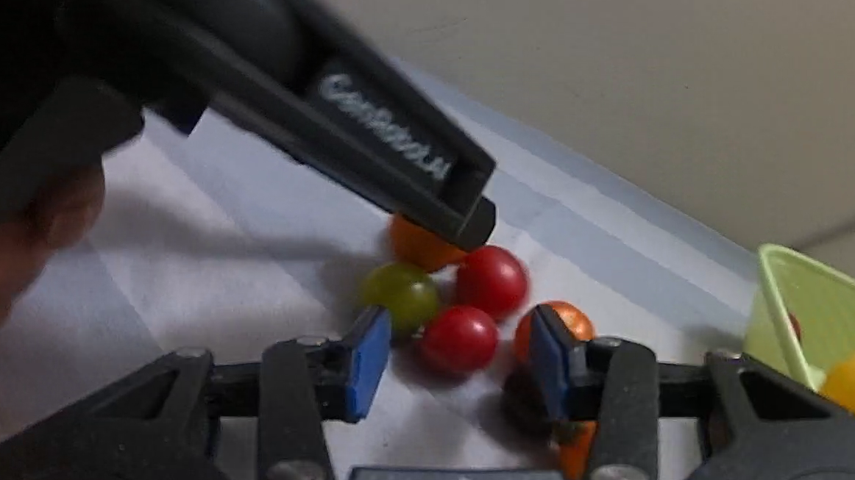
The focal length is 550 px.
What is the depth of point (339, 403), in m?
0.094
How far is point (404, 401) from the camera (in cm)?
16.5
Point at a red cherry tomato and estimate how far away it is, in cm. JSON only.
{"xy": [492, 278], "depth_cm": 20.0}
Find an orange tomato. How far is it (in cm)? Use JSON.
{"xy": [423, 255], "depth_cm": 19.2}
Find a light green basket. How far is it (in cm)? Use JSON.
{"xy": [844, 318], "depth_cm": 23.6}
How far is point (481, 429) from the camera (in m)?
0.164
